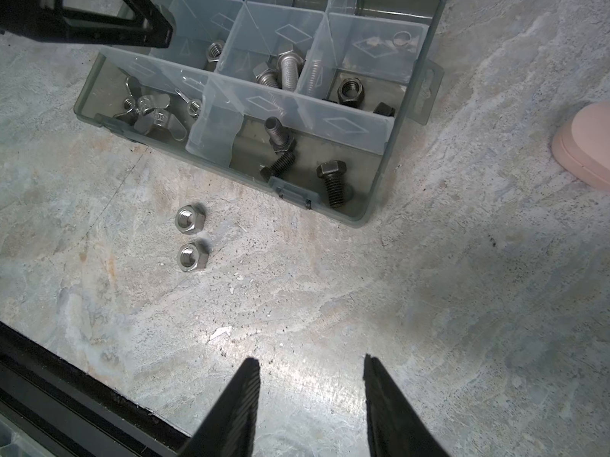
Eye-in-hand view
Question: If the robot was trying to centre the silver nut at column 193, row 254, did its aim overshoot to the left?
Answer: No.

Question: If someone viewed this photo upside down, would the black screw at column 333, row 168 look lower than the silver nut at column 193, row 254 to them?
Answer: Yes.

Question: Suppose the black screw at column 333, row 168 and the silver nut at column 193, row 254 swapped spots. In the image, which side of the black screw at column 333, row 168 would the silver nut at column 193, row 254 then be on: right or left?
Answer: Right.

